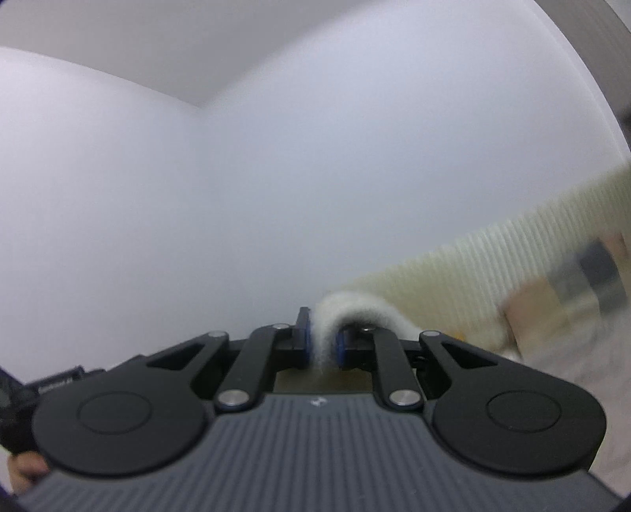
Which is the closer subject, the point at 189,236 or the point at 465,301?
the point at 465,301

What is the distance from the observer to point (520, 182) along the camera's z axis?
3.555 ft

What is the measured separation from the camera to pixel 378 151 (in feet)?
4.54

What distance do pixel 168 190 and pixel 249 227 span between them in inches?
21.14

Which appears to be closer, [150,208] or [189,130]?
[150,208]

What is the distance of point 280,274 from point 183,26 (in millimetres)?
1597

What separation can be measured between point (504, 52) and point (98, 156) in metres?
2.17

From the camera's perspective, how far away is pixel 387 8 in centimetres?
128.5

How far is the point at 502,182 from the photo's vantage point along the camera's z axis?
1125 mm

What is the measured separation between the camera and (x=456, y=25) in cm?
113.1

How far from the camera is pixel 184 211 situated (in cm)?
153.6

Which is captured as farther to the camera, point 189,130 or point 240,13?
point 189,130

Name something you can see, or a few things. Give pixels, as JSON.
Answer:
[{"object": "cardboard box", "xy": [571, 307]}]

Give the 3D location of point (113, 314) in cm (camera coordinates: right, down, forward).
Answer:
(-91.6, 30.6, 102.1)

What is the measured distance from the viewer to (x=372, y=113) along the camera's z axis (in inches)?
54.47

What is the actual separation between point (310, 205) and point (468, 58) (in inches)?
46.93

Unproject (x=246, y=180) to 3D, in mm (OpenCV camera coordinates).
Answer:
(-460, -401, 1714)

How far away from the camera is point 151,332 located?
1150 millimetres
